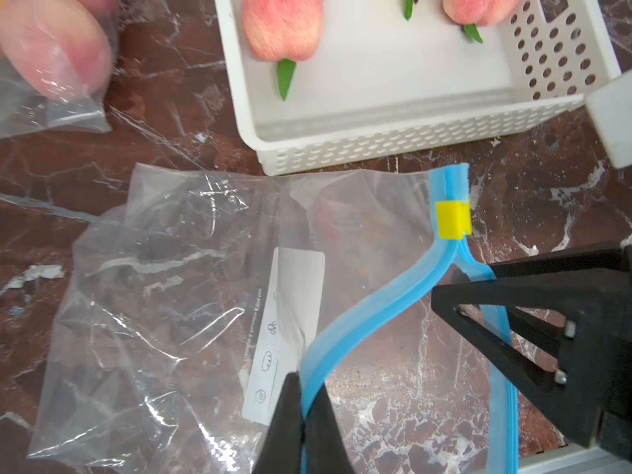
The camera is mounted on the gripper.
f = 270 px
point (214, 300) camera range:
9.8 inches
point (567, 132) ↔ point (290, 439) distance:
17.6 inches
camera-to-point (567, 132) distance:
13.3 inches
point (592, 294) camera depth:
4.2 inches
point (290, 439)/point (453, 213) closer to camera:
point (290, 439)
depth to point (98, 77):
8.8 inches
